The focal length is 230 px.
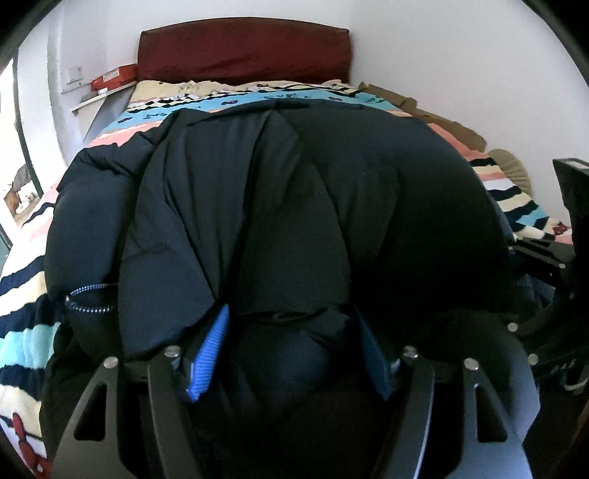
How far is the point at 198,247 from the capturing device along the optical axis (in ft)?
0.347

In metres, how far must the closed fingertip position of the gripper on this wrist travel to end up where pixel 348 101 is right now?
1.251

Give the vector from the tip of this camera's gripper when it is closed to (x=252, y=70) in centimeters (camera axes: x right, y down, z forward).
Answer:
(-24.8, -117.4, 98.4)

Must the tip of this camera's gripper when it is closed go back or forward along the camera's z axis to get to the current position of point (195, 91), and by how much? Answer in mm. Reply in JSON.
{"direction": "forward", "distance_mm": 837}

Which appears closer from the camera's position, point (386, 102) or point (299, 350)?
point (299, 350)

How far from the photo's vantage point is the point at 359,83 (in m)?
1.279

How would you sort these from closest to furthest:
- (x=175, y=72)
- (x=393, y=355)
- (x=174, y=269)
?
(x=393, y=355)
(x=174, y=269)
(x=175, y=72)

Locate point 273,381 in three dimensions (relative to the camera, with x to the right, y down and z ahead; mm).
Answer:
(-7, 50, 75)

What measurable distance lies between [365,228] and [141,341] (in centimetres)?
11.7

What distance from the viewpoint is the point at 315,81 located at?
1283mm

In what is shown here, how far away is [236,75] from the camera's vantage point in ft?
3.627

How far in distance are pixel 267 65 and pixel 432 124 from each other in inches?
42.21

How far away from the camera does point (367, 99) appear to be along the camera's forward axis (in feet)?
3.400

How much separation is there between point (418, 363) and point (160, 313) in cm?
10.5

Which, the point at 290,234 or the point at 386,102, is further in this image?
the point at 386,102

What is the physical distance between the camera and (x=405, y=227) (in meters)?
0.107

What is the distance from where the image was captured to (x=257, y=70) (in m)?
1.125

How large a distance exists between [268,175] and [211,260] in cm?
5.1

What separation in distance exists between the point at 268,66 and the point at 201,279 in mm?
1581

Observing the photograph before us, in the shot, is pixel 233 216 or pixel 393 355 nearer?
pixel 393 355

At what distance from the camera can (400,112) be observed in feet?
3.007

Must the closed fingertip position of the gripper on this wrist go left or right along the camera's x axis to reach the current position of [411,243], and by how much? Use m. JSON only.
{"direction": "right", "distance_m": 0.063}

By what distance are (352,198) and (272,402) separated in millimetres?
97

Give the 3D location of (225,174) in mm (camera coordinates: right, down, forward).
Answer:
(-34, -38, 110)

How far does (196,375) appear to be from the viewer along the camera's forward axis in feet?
0.212

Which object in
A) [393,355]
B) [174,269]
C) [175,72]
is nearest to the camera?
[393,355]

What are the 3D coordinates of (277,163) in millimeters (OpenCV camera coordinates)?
(-7, -43, 110)
